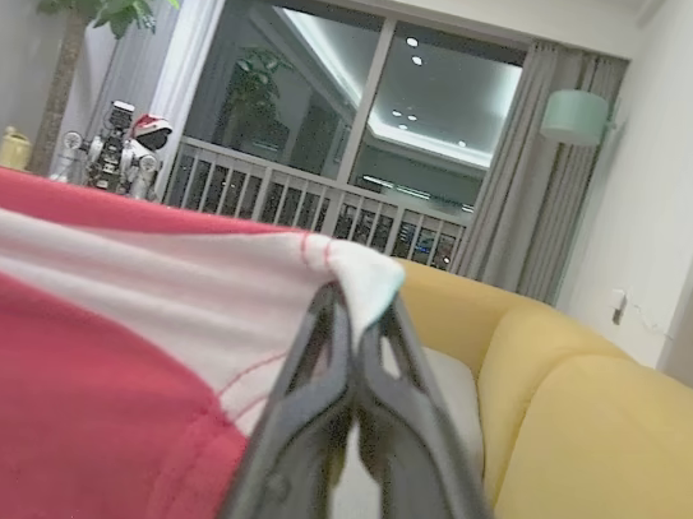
### What's the range from the camera to the point at (618, 120), in meters? Number only.
3.29

### Compared to the point at (625, 225), how much farther from the lens is the point at (125, 74), in meters? Number only.
1.58

### Give me the depth of the point at (88, 42). Measure in meters. Number only.
3.71

### What's the depth of the point at (281, 64) in this frame, in meters? Number only.
4.28

### Tell me how far it is between the point at (412, 120) and the point at (88, 42). Measure in meters. Number only.
2.06

